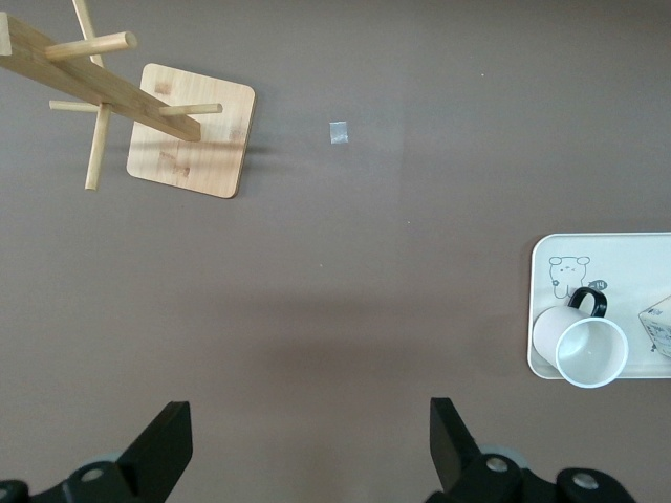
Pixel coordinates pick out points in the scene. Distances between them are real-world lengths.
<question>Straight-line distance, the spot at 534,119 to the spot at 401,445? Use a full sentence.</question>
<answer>The spot at 534,119 and the spot at 401,445 sit about 52.4 cm from each other.</answer>
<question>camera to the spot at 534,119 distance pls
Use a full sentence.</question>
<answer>The depth at the spot at 534,119 is 57.2 cm.</answer>
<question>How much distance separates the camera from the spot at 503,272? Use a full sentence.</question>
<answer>The estimated depth of the spot at 503,272 from the camera is 59.7 cm.</answer>
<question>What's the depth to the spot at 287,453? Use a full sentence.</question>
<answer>The depth of the spot at 287,453 is 63.4 cm.</answer>
